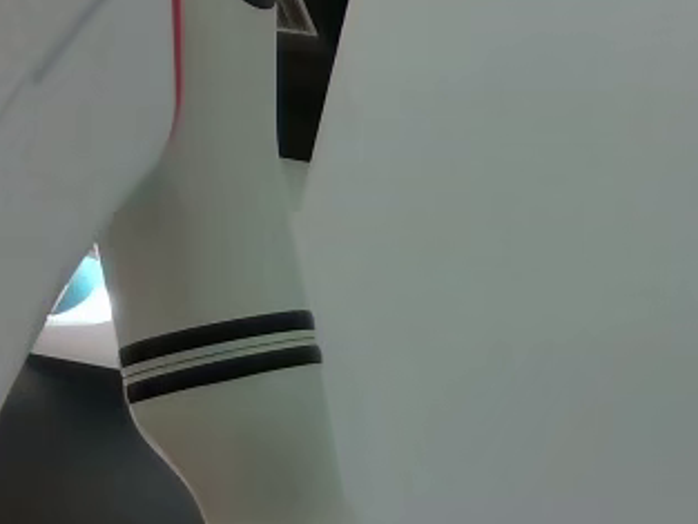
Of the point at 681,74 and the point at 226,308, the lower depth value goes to the point at 226,308.
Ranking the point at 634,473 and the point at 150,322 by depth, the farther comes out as the point at 634,473.
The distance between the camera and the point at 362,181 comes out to 701 millimeters.
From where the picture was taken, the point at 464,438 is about 656 millimeters away.
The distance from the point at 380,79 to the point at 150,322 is 312 millimeters.
